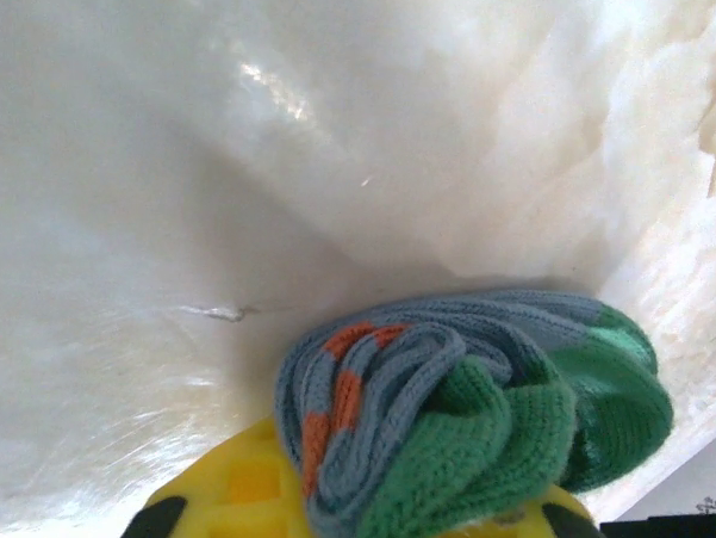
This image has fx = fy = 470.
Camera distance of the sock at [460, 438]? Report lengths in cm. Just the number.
6.8

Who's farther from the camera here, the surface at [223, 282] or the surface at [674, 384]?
surface at [674, 384]

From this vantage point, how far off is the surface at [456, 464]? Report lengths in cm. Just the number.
6.5

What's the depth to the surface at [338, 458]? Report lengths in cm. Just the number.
6.8

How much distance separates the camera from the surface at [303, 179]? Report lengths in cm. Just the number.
6.4

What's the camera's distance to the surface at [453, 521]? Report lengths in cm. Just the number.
5.8

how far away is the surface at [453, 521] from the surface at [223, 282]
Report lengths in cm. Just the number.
4.5

